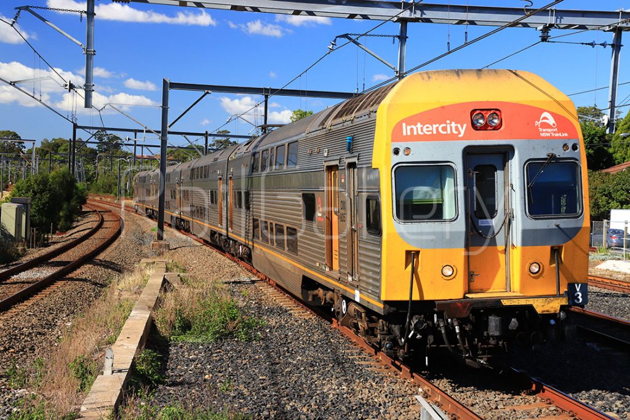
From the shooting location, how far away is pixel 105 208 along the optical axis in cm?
5891

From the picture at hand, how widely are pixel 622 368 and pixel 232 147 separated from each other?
14735mm

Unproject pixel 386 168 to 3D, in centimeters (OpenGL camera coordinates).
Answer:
(85, 49, -706)

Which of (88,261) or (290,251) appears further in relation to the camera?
(88,261)

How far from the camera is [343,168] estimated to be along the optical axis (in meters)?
8.58

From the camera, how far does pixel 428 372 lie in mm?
7871

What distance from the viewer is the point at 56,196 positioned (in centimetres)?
3238

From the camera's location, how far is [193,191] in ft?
85.5

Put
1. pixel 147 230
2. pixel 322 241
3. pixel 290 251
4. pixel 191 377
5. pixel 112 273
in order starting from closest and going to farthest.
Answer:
pixel 191 377, pixel 322 241, pixel 290 251, pixel 112 273, pixel 147 230

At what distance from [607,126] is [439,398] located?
10.9 meters

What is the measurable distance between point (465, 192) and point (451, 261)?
2.82ft

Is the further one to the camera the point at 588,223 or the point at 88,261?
the point at 88,261

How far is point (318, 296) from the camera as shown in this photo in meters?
10.9

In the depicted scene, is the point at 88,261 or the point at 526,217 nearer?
the point at 526,217

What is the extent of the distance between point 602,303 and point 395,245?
768 centimetres

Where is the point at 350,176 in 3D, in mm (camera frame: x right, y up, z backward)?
(504, 465, -8320)

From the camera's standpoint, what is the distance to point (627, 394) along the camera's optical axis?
7.02m

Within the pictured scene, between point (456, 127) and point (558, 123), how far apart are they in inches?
50.3

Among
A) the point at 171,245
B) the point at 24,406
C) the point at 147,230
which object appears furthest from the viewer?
the point at 147,230

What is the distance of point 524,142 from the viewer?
717 centimetres

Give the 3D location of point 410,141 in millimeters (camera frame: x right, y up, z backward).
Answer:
(1141, 822, -7086)

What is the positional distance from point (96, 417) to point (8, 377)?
108 inches

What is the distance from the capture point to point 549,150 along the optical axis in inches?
284
